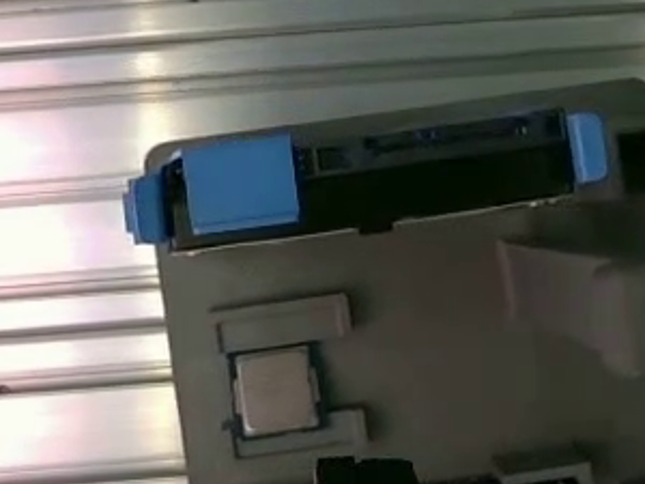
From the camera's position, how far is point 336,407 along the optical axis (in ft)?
1.173

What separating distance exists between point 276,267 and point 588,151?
17.6 centimetres

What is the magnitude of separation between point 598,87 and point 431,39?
0.073 metres

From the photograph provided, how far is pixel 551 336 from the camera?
1.192 feet

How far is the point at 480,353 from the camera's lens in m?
0.361

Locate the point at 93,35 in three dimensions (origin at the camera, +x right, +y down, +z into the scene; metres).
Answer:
(-0.098, -0.088, 0.356)

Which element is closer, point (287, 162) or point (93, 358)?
point (287, 162)

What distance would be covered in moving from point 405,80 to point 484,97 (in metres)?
0.035

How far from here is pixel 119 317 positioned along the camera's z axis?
0.362 meters

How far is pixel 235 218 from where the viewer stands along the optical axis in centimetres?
20.2

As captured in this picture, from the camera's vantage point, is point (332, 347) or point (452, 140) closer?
point (452, 140)

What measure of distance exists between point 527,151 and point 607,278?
0.043 m

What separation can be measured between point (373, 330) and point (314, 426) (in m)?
0.045

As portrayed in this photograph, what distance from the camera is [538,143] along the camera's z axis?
0.210 m

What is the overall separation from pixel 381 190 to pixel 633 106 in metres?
0.196

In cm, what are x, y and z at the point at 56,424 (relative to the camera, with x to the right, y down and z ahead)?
(-11.2, 7.6, 36.4)

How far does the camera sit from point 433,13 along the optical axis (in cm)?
36.1

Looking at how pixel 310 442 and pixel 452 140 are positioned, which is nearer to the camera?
pixel 452 140

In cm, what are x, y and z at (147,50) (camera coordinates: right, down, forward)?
(-7.5, -8.2, 35.7)

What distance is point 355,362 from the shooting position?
1.175 ft

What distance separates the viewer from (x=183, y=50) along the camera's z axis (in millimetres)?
358
